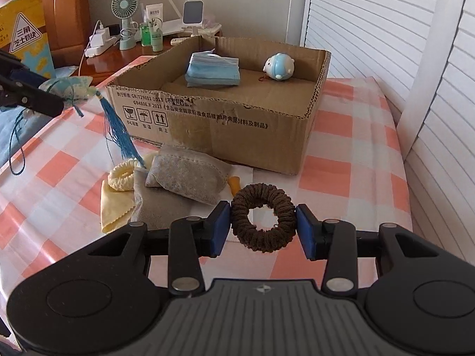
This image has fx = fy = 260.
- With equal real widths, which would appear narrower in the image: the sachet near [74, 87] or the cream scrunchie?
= the cream scrunchie
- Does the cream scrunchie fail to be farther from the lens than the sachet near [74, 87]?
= no
